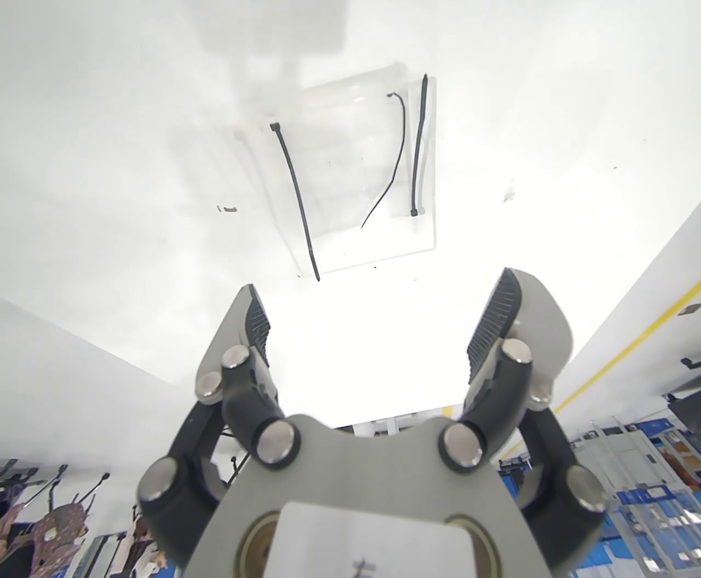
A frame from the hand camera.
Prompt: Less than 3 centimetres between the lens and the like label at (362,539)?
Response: no

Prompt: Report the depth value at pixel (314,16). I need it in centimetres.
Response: approx. 11.2 centimetres

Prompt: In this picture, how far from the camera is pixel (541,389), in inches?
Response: approx. 2.7 inches

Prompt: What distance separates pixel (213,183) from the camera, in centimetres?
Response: approx. 15.5 centimetres

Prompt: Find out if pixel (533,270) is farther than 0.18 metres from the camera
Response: yes

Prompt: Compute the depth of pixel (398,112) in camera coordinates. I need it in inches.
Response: approx. 5.6 inches

